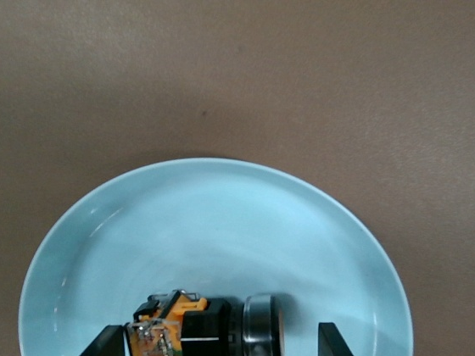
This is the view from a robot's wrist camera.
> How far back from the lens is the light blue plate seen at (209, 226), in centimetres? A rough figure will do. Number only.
16
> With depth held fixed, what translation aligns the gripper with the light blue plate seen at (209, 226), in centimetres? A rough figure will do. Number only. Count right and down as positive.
(-1, -5)
